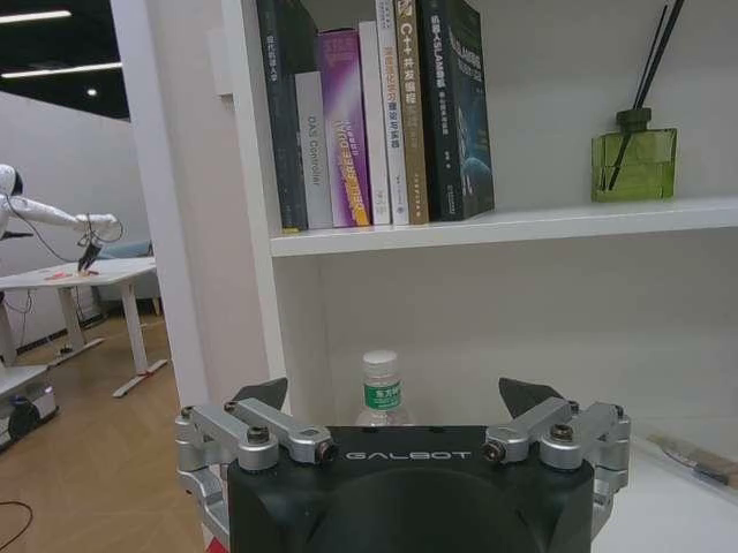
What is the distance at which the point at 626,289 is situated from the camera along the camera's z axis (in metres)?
0.67

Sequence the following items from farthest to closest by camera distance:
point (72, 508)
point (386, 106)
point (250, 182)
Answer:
point (72, 508)
point (386, 106)
point (250, 182)

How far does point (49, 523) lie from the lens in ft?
5.58

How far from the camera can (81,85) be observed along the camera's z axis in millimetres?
4579

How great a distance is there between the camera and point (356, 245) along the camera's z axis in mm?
420

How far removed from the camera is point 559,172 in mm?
639

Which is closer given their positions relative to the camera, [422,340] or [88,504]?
[422,340]

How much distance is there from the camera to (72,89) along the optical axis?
455.4 centimetres

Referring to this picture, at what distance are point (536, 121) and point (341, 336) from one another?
42.2 cm

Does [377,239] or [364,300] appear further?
[364,300]

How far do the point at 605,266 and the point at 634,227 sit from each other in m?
0.28

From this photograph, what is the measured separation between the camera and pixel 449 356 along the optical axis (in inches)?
27.86

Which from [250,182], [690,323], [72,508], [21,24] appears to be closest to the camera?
[250,182]

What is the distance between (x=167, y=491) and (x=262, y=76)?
1875 mm

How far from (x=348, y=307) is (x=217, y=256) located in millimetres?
221

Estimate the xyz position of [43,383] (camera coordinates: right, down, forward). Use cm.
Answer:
(-187.1, 57.1, 256.7)

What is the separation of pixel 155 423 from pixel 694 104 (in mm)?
2604

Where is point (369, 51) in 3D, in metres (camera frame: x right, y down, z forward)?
(-0.002, -0.237, 0.461)

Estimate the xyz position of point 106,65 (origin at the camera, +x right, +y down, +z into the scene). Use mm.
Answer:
(-2579, -2126, 4383)

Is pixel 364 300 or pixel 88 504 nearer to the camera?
pixel 364 300

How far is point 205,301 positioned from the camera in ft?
2.38

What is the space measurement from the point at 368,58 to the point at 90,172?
16.171 ft

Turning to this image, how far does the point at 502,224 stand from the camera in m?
0.43
